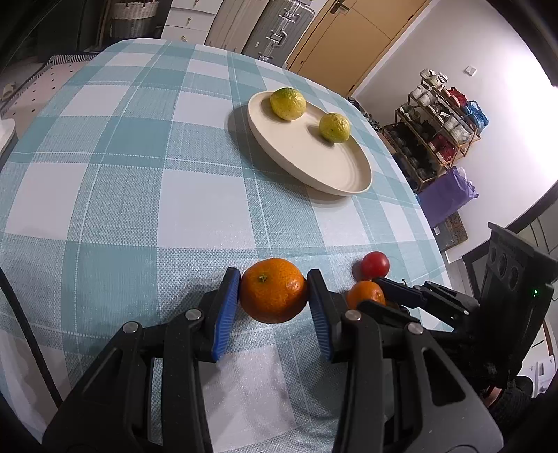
Q1. Depth of pixel column 261, row 197 from the viewer in inches?
A1. The camera is 8.9 inches from pixel column 261, row 197.

Q2. Give an estimate of the distance between pixel column 261, row 197 and pixel column 409, row 58. In inches, please.
A2. It comes to 116.5 inches.

Q3. How far is pixel column 378, row 55 from where the picture was taken in inches?
A3. I'd estimate 75.7 inches.

Q4. Let me know the depth of pixel column 289, row 129. In inches, please.
A4. About 12.6 inches from the camera.

Q5. Between pixel column 409, row 58 and pixel column 138, row 311, which is at greater depth?
A5. It would be pixel column 409, row 58.

Q6. Is distance camera to pixel column 230, row 399 smaller than 3 inches?
A6. Nope.

Q7. For this image, determine the depth of pixel column 203, row 215. In inches, please.
A7. Close to 7.3 inches.

